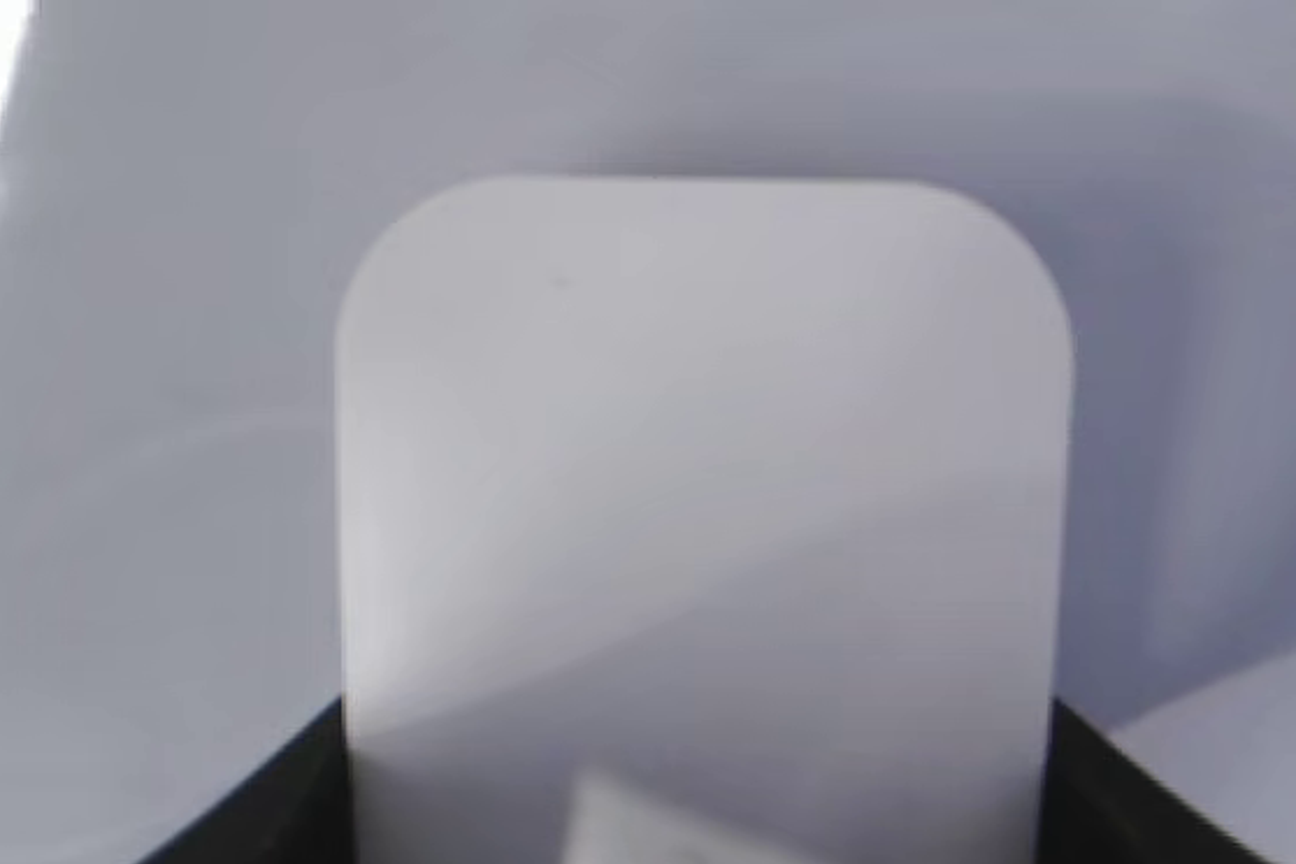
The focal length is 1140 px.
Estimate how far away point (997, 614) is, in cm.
9.7
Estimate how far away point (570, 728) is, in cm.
9.9
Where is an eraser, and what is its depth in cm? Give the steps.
Location: (695, 514)
Edges: (342, 645), (1053, 645)
Apparent size = 1053 − 342 = 711 px
True size ≈ 6.1 cm
Distance from the camera = focal length × true size ÷ apparent size = 1140 × 6.1 ÷ 711 = 9.8 cm
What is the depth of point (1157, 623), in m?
0.143
